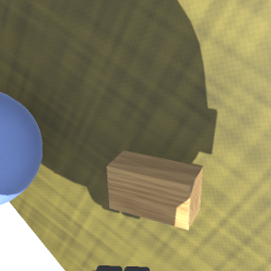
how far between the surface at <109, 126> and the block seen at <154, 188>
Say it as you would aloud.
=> four centimetres
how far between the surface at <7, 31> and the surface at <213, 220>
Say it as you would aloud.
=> thirteen centimetres
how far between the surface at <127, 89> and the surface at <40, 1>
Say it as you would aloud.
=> five centimetres
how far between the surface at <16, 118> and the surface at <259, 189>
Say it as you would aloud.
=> eleven centimetres
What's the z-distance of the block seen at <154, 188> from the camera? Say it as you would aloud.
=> sixteen centimetres
